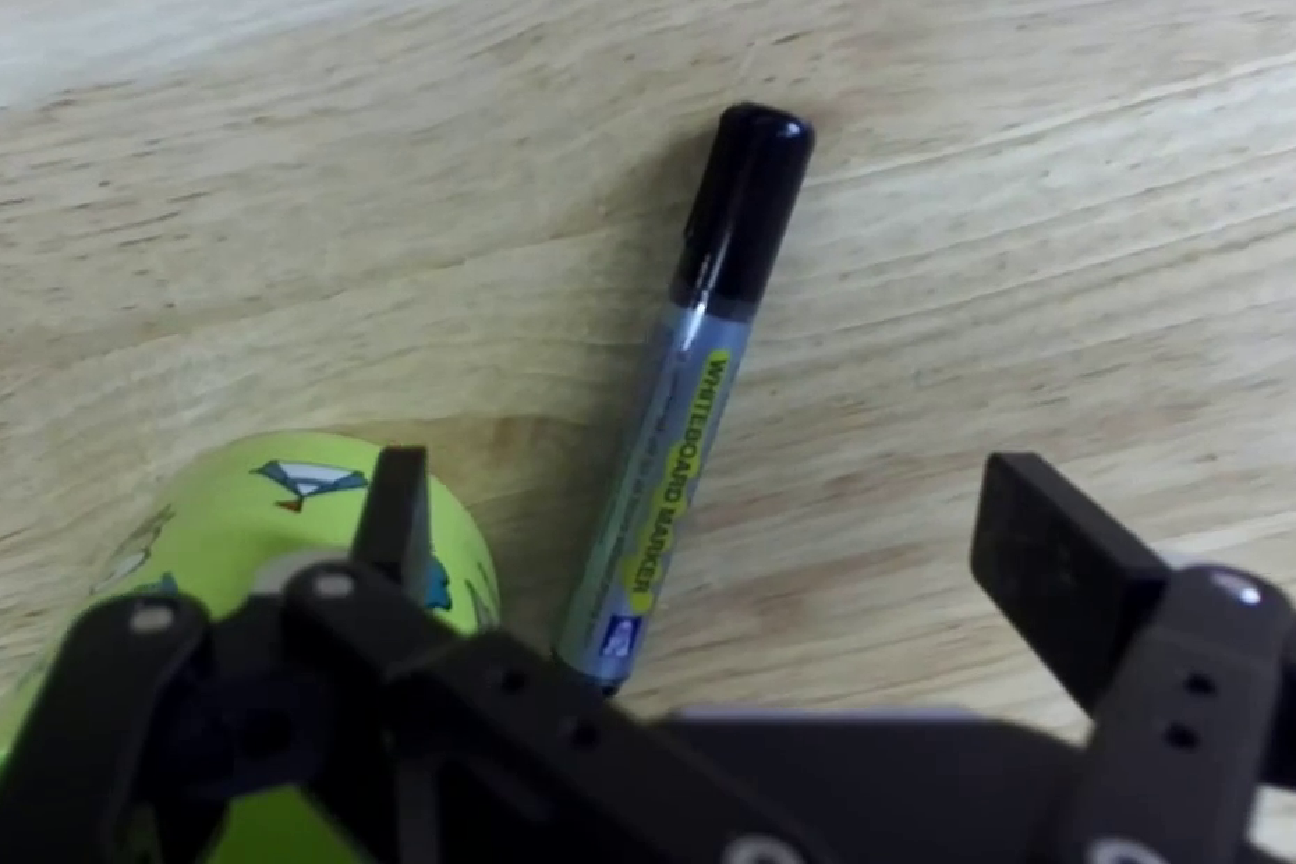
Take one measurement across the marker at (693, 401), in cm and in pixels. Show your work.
Real size ≈ 1.6 cm
Edge pixels: (643, 385), (722, 411)
Size in pixels = sqrt((722 - 643)^2 + (411 - 385)^2) = 83 px
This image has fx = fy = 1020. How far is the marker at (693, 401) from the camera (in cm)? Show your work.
Distance = focal length * real size / size in pixels = 1020 * 1.6 / 83 = 19.7 cm
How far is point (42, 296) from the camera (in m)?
0.209
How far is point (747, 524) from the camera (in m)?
0.229
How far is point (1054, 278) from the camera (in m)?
0.213
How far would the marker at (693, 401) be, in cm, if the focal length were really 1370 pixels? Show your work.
Distance = focal length * real size / size in pixels = 1370 * 1.6 / 83 = 26.4 cm
